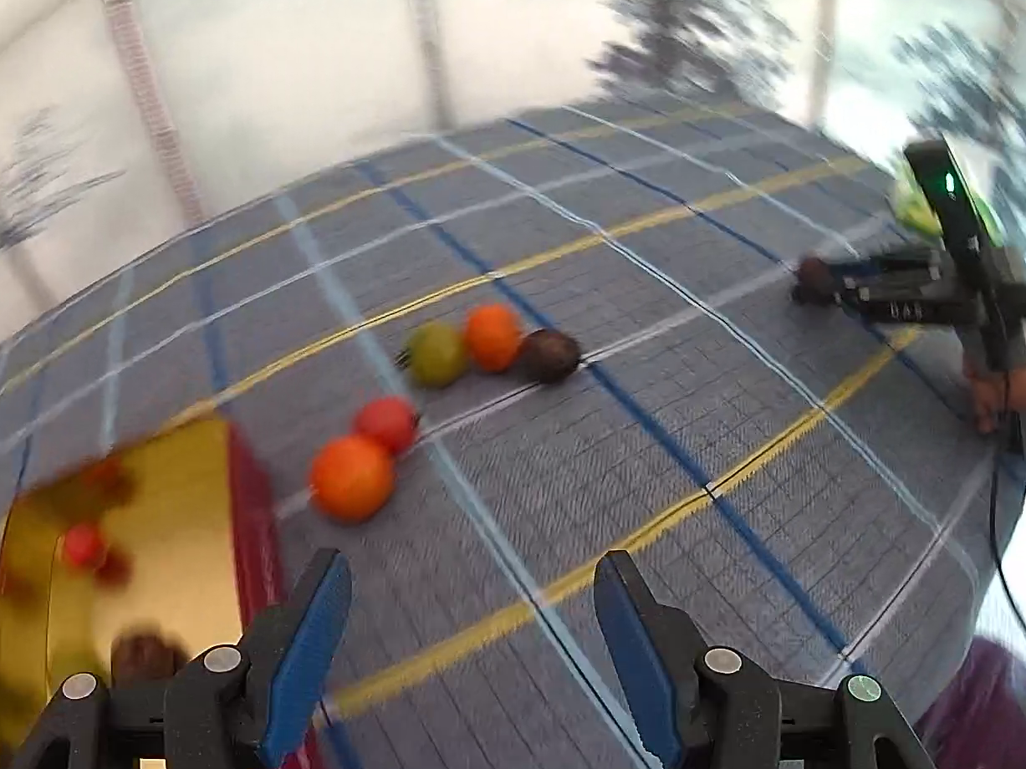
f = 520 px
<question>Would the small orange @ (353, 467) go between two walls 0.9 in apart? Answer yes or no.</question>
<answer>No.</answer>
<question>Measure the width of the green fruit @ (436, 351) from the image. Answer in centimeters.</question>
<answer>My estimate is 3.6 cm.</answer>
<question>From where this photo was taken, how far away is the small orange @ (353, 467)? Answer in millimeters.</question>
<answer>Around 233 mm.</answer>
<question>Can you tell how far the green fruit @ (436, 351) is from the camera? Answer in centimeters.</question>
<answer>It's about 28.0 cm away.</answer>
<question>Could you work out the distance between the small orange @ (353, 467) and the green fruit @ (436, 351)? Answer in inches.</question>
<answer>Roughly 3.3 in.</answer>
